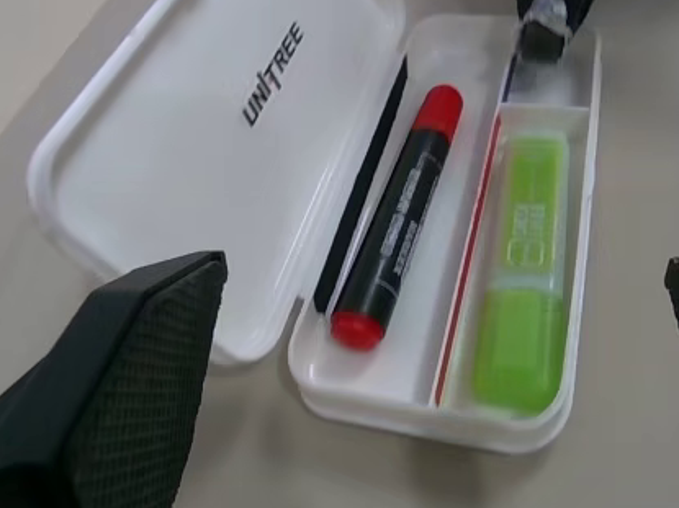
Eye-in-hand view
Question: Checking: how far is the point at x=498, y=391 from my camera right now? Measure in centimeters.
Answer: Somewhere near 19.9 cm.

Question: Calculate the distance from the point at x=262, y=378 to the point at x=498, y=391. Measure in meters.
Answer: Roughly 0.082 m.

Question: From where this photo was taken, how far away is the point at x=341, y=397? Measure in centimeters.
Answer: 21.2 cm, roughly.

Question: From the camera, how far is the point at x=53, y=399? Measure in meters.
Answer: Roughly 0.065 m from the viewpoint.

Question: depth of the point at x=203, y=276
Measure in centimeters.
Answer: Depth: 9.5 cm.

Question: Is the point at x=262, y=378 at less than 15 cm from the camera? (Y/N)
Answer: N

